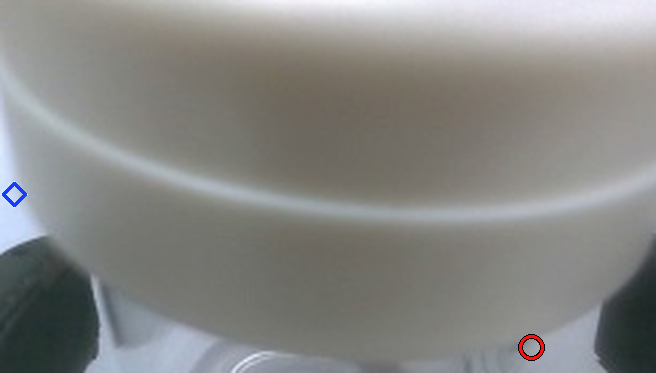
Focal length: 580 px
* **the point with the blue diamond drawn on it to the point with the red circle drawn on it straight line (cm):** 17
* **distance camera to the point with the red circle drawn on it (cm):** 16
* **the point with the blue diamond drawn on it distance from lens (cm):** 19
